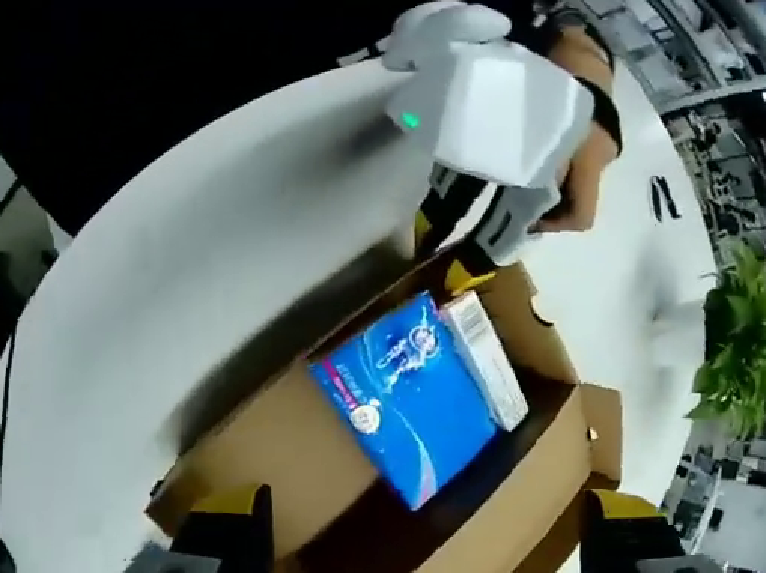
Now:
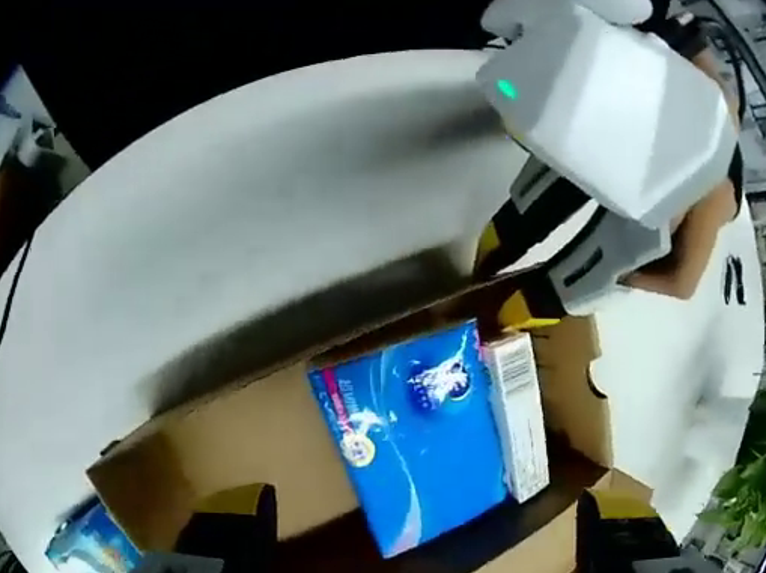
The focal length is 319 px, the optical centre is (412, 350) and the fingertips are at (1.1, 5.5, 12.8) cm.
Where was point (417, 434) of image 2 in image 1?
[410, 393]
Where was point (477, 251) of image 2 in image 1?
[415, 237]
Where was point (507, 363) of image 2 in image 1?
[462, 318]
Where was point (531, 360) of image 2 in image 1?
[482, 311]
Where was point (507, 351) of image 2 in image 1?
[460, 308]
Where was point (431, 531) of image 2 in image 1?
[445, 474]
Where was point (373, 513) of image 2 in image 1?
[393, 473]
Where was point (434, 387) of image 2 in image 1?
[411, 352]
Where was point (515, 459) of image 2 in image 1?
[493, 394]
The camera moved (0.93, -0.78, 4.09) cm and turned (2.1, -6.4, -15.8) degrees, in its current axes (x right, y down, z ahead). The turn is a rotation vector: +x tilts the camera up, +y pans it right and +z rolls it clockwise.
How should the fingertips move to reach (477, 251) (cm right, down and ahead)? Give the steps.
Match in image 1: (415, 237)
Lens distortion: small
Without the rotation = (415, 237) rotated by (-2.1, 6.4, 15.8) degrees = (479, 258)
Parallax in y = 258 - 251 = 7 px, too small to triangulate
Estimated depth: about 20.0 cm
Right of the camera: about 4.3 cm
Down from the camera: about -6.5 cm
From the fingertips = (right, down, depth) - fingertips = (4.3, -6.5, 20.0) - (1.1, 5.5, 12.8) = (3.2, -12.0, 7.2) cm
Is that point where the fingertips would close? no
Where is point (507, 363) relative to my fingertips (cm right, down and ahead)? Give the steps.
Match in image 1: (462, 318)
Lens distortion: small
Without the rotation = (462, 318) rotated by (-2.1, 6.4, 15.8) degrees = (504, 349)
Parallax in y = 349 - 363 = -14 px
Pixels from centre = 349 - 350 = -1 px
Depth = (focal length * move down - pixels from centre * move ahead) / parallax = (319 * (-0.78) - (-1) * 4.09) / (-14) = (-248.82 - (-4.09)) / (-14) = -244.73 / (-14) = 17.5 cm
Right of the camera: about 5.4 cm
Down from the camera: about 0.7 cm
From the fingertips = (right, down, depth) - fingertips = (5.4, 0.7, 17.5) - (1.1, 5.5, 12.8) = (4.3, -4.8, 4.7) cm
Is that point where the fingertips would close? no
